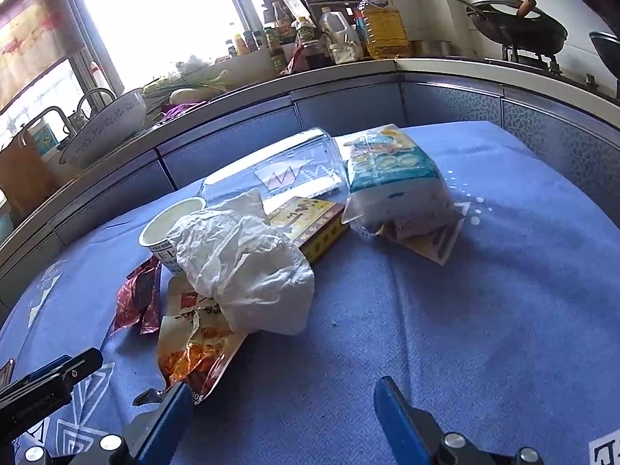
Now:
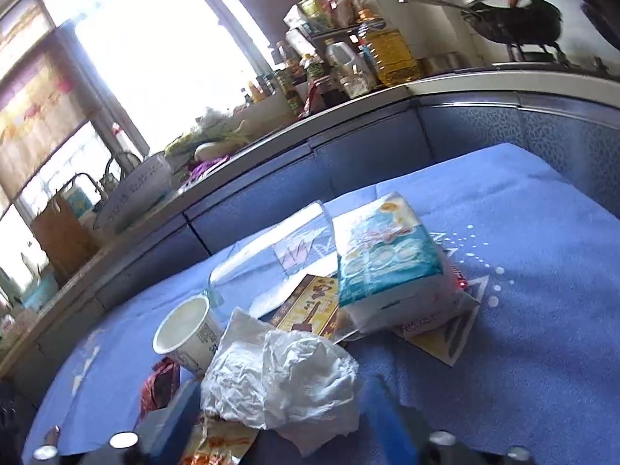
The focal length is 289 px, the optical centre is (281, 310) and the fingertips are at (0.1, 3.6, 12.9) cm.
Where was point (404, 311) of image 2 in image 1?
[405, 204]
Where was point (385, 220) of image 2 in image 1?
[386, 140]
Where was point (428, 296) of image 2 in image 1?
[427, 194]
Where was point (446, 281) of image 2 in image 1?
[441, 184]
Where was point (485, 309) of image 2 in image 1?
[468, 225]
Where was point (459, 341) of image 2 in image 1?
[447, 246]
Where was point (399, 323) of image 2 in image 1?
[396, 219]
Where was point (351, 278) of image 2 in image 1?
[360, 173]
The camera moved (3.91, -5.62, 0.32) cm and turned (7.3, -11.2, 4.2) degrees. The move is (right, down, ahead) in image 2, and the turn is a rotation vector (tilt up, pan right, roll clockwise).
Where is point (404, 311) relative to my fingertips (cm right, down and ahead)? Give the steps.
Same point in image 1: (405, 204)
Lens distortion: too large to triangulate
Depth by eye: about 16.1 cm
Right of the camera: about 7.3 cm
Down from the camera: about 0.0 cm
From the fingertips = (right, down, depth) - fingertips = (7.3, 0.0, 16.1) - (0.1, 3.6, 12.9) = (7.2, -3.6, 3.2) cm
Between the fingers? no
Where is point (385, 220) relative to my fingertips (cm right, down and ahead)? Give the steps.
Same point in image 1: (386, 140)
Lens distortion: too large to triangulate
Depth by eye: about 18.5 cm
Right of the camera: about 7.3 cm
Down from the camera: about -6.3 cm
From the fingertips = (right, down, depth) - fingertips = (7.3, -6.3, 18.5) - (0.1, 3.6, 12.9) = (7.2, -9.9, 5.6) cm
Between the fingers? no
